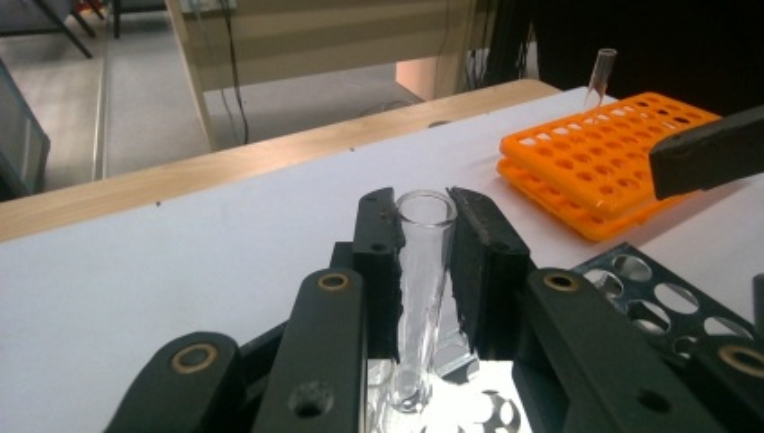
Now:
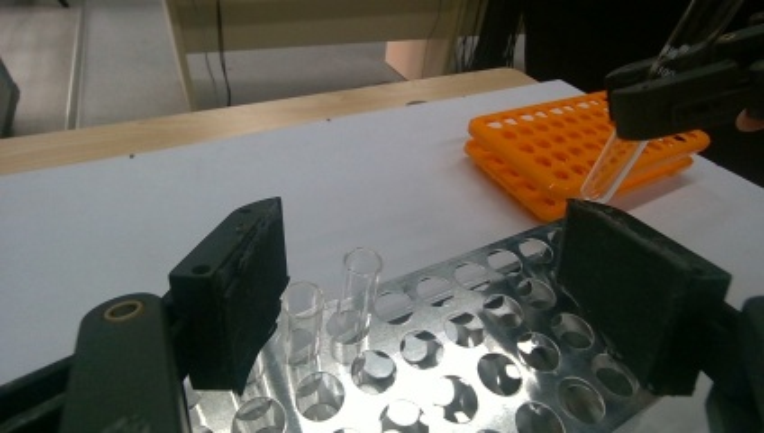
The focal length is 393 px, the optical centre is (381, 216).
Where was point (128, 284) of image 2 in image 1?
[162, 342]
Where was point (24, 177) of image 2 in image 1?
[55, 234]
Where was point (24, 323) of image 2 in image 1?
[59, 394]
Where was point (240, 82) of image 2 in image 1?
[255, 114]
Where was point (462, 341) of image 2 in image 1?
hidden
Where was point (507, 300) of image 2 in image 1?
hidden
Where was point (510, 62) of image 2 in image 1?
[523, 71]
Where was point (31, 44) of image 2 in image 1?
[60, 96]
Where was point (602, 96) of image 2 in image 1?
[637, 101]
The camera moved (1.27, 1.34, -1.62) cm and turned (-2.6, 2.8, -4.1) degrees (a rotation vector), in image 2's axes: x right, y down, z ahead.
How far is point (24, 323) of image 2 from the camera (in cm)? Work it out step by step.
Match in image 1: (59, 394)
Lens distortion: small
With the camera's turn undone = (59, 394) rotated by (2.6, -2.8, 4.1) degrees = (20, 356)
Disparity in y = 356 - 323 = 33 px
Pixels from centre = 356 - 216 = 140 px
Depth = (focal length * move down - pixels from centre * move ahead) / disparity = (393 * 1.34 - 140 * (-1.62)) / 33 = (526.62 - (-226.8)) / 33 = 753.42 / 33 = 22.8 cm
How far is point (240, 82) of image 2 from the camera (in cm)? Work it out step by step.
Match in image 1: (255, 114)
Lens distortion: small
With the camera's turn undone = (255, 114) rotated by (2.6, -2.8, 4.1) degrees = (240, 83)
Disparity in y = 83 - 82 = 1 px, too small to triangulate
Estimated depth ≈ 200.0 cm
